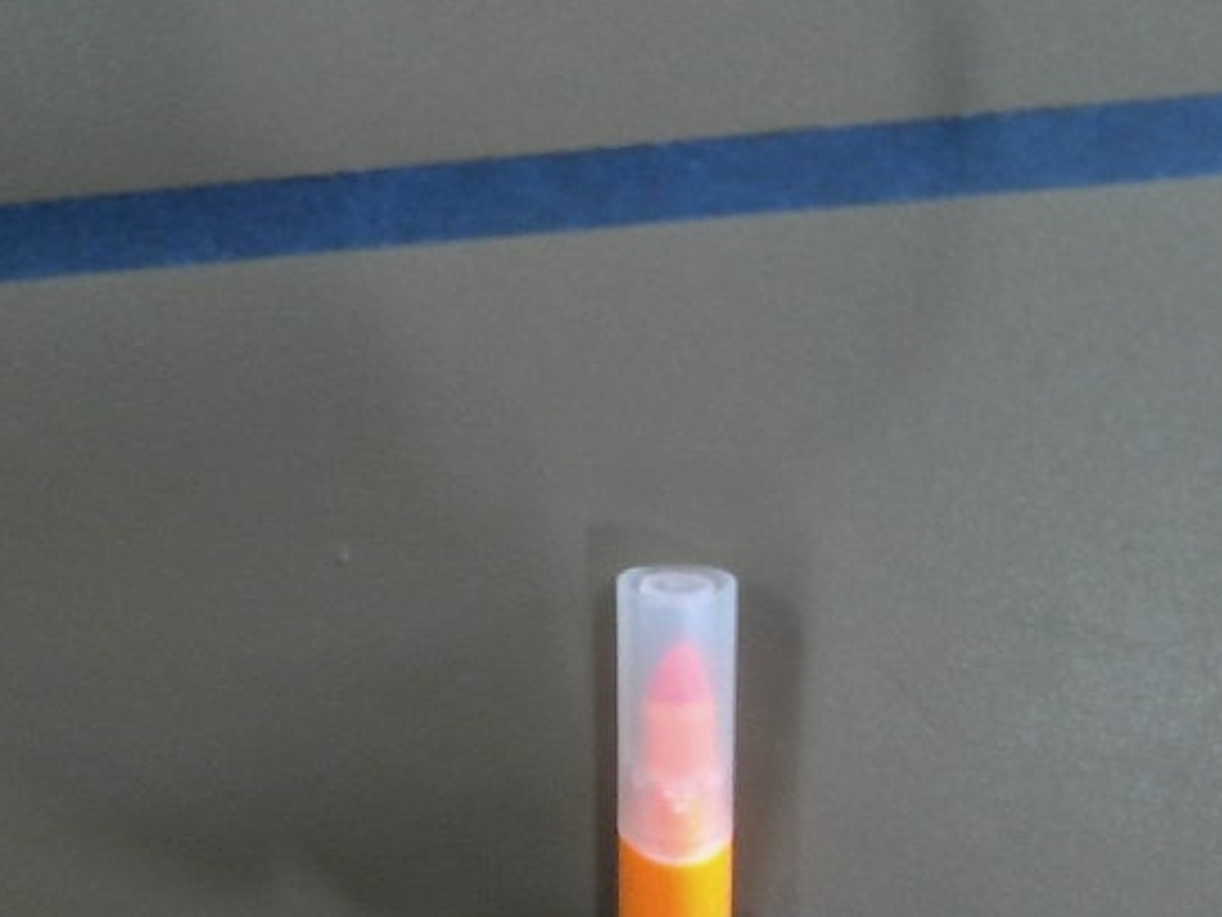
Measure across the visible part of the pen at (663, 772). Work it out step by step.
Physical size ≈ 1.5 cm
Edges: (620, 772), (730, 772)
Size in pixels = 730 − 620 = 110 px
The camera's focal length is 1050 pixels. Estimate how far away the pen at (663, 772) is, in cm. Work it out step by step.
Distance from the camera = focal length × physical size / size in pixels = 1050 × 1.5 / 110 = 14.3 cm
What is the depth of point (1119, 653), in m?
0.145
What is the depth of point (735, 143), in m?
0.135
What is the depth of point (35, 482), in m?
0.145
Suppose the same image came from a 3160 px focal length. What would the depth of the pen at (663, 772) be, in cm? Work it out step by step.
Distance from the camera = focal length × physical size / size in pixels = 3160 × 1.5 / 110 = 43.1 cm
